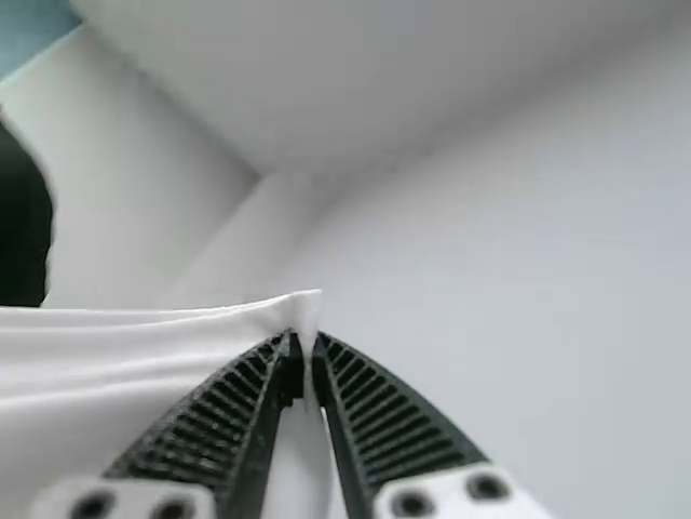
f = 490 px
Point x=231, y=108 and point x=374, y=87: which of them is farther from the lens? -> point x=231, y=108
distance point x=89, y=42 and point x=205, y=70
Answer in millimetres. -> ~221 mm
What depth does the camera see point x=31, y=114 at (millimetres)? -> ~794 mm
Point x=89, y=42 is how far from the camera (millimetres)? -> ~860 mm
Which is nearest the camera out of point x=406, y=70 and point x=205, y=70? -> point x=406, y=70
Please determine how far apart point x=31, y=114 and point x=374, y=87 are. Answer in millimetres. -> ~552 mm
What's the 3D distance point x=222, y=34 to point x=406, y=70 (millimetres)? -> ~293 mm
